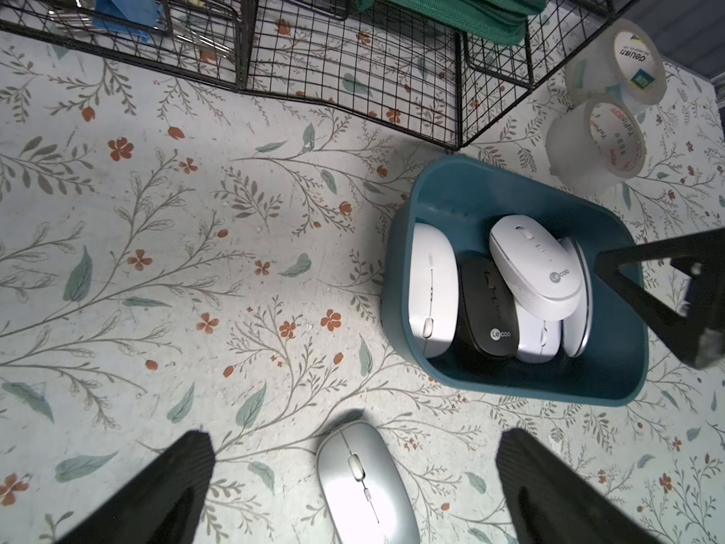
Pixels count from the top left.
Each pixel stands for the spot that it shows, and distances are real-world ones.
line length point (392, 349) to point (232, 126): 22 cm.
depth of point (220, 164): 24 cm.
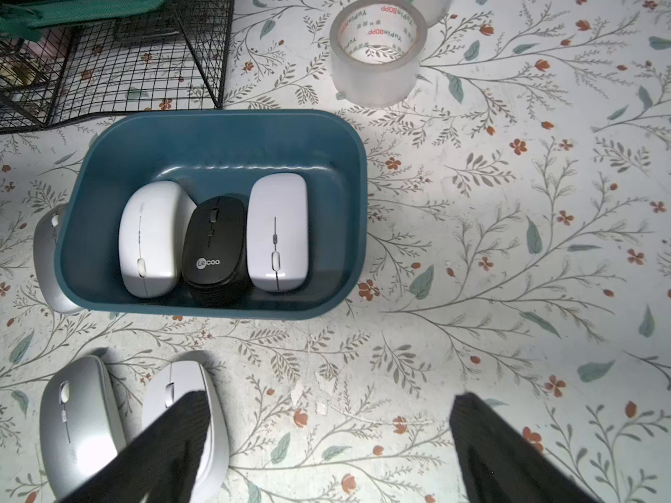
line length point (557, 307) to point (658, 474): 12 cm.
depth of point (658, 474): 21 cm.
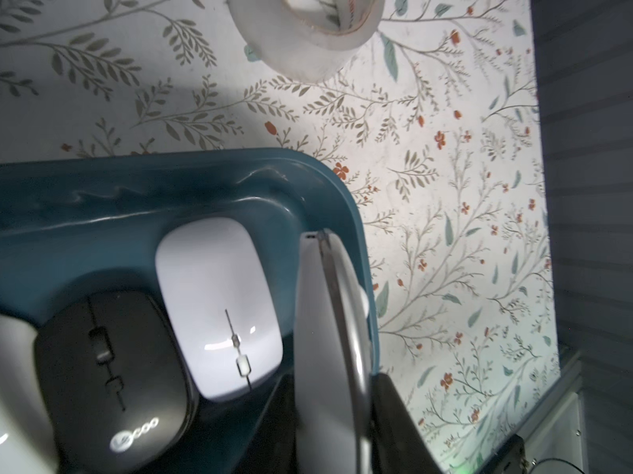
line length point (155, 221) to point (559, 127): 56 cm.
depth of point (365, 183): 23 cm.
